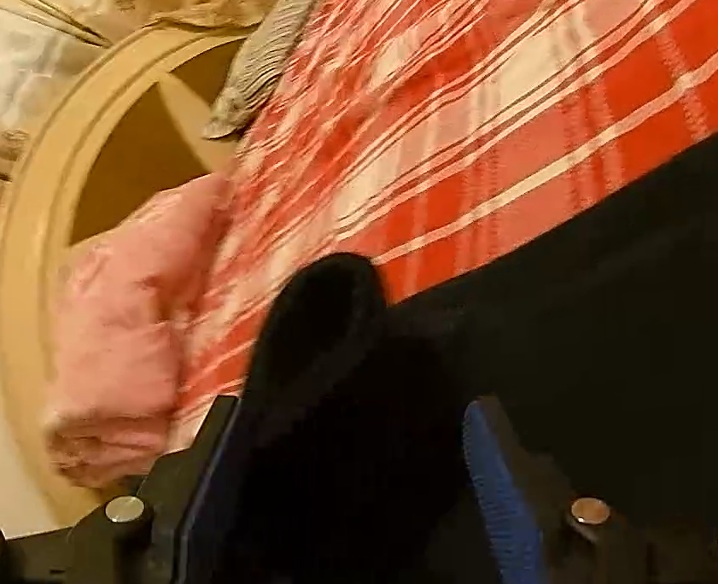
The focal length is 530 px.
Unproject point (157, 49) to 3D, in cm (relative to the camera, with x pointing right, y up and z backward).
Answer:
(-61.8, 73.7, -140.4)

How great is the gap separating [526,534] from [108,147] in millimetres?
1433

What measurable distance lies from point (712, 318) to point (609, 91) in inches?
4.68

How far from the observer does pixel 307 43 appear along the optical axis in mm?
1053

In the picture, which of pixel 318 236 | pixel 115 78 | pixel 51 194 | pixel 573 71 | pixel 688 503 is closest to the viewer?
pixel 688 503

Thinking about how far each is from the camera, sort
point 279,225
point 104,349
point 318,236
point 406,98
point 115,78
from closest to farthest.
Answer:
point 406,98, point 318,236, point 279,225, point 104,349, point 115,78

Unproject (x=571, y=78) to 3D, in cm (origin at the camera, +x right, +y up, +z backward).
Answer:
(10.0, 9.8, -21.6)

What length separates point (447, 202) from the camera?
0.278 m

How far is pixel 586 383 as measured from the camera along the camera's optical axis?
0.470 feet

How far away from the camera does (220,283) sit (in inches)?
30.93

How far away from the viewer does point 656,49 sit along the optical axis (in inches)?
6.53

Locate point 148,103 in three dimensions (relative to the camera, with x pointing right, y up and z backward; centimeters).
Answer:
(-60.3, 53.4, -134.8)

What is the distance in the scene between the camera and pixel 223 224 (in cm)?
99.5

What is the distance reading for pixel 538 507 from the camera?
79mm

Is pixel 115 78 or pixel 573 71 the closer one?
pixel 573 71

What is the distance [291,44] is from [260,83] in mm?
131

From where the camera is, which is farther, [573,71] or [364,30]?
[364,30]

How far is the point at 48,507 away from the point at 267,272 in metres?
0.894

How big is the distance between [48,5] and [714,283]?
1.877m

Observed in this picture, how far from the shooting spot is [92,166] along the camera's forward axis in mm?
1219

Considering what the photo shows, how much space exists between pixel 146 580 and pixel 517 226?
196 millimetres

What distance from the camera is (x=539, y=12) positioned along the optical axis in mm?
264

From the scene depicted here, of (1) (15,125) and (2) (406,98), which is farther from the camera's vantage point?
(1) (15,125)
